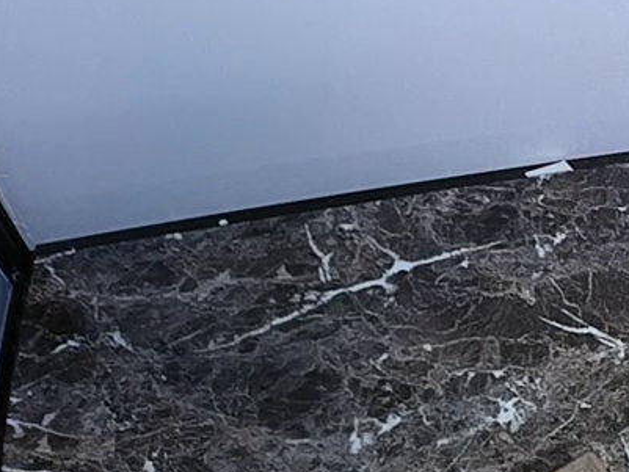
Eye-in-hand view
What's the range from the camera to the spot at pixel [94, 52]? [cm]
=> Somewhere near 39.8 cm.
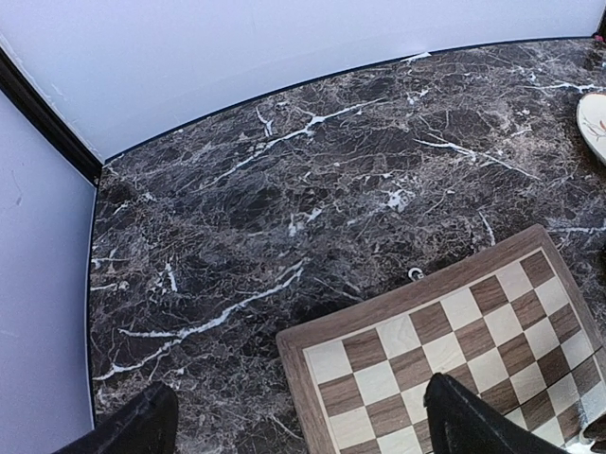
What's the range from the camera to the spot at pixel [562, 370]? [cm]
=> Somewhere near 19.9 cm.
